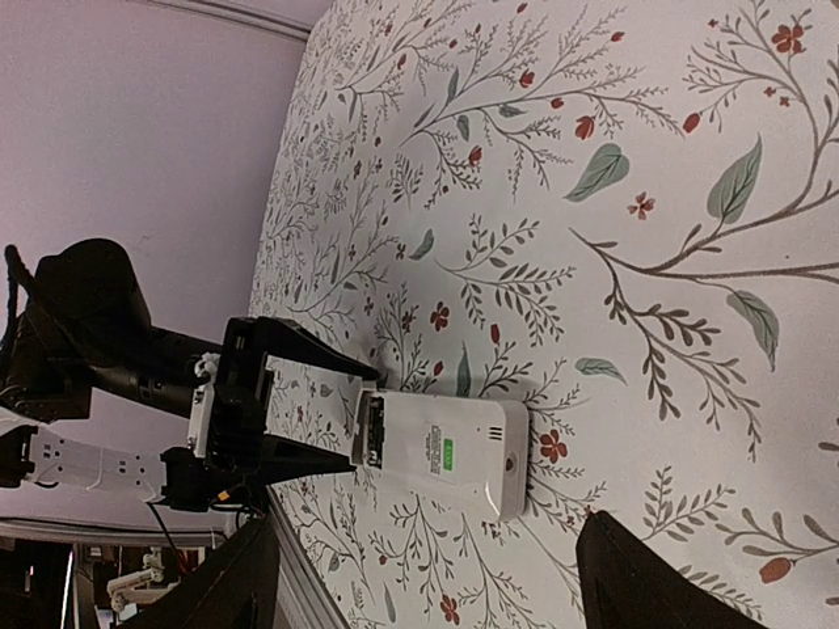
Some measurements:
1. From the jaws, how far left or right is the green ECO sticker? I need it in inches. Answer in a sentence.
That's 0.5 inches right.
2. If the end effector travels 2 inches straight along where it's pointed, does it stop short of the green ECO sticker? (yes/no)
yes
